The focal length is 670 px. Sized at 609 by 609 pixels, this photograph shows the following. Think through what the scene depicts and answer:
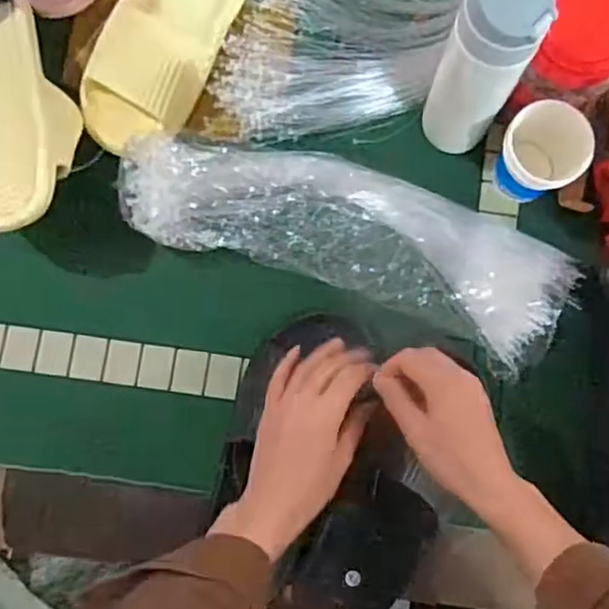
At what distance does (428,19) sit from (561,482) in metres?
0.465

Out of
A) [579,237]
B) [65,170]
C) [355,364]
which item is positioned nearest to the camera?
[355,364]

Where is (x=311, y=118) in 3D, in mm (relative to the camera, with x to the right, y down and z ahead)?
(10, -182, 650)

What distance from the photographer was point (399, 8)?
0.663 meters

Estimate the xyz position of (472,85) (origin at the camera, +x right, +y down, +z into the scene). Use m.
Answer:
(0.139, -0.178, 0.529)

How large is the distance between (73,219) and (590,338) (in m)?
0.496

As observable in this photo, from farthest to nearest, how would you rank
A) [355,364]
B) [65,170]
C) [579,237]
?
[579,237], [65,170], [355,364]

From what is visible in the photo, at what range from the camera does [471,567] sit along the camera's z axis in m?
0.575

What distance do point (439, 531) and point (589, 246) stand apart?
1.017 ft

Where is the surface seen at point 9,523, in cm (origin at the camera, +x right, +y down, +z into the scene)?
(-26.0, 19.5, 63.5)

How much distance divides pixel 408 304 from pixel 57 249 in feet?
1.097

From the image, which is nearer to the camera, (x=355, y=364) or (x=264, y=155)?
(x=355, y=364)

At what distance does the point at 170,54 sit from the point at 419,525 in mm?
491

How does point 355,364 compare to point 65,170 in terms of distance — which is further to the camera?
point 65,170

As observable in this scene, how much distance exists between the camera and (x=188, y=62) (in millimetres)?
645

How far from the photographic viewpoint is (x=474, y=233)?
0.628 m

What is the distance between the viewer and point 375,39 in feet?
2.195

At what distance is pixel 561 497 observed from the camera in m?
0.574

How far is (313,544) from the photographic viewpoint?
1.961 ft

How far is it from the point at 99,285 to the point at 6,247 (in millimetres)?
91

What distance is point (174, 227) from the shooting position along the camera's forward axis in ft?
2.008

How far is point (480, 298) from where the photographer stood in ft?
2.016
